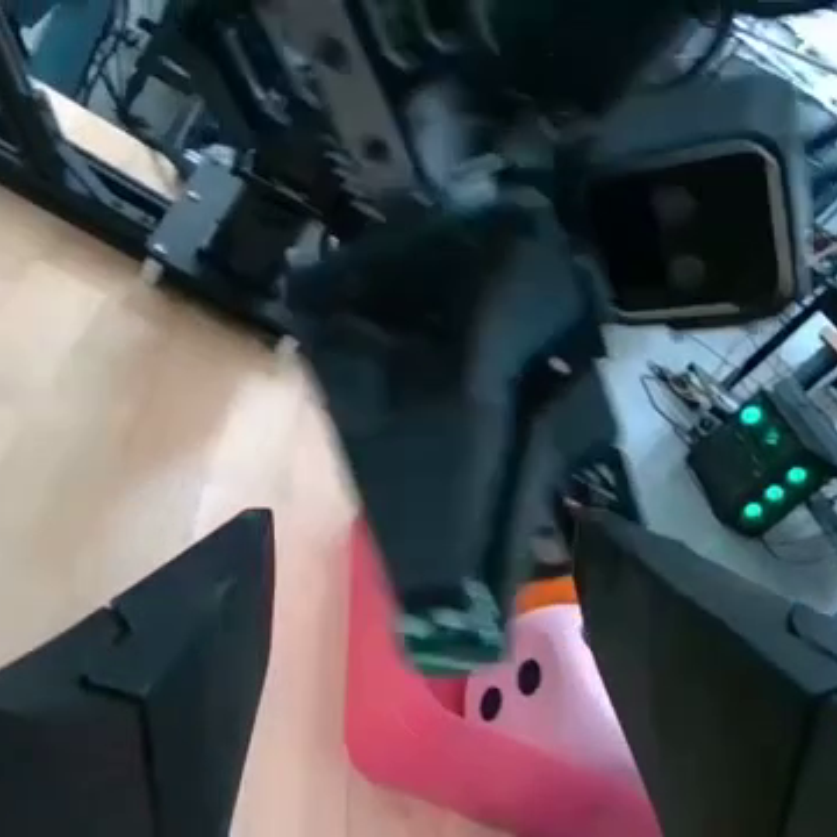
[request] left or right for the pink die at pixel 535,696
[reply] Right.
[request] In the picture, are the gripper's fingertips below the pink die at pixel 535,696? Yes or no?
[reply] No.
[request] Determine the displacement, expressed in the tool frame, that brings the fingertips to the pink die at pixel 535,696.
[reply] 0.067 m to the right, 0.186 m down, 0.179 m forward.
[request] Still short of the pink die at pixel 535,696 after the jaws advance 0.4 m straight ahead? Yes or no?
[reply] No.
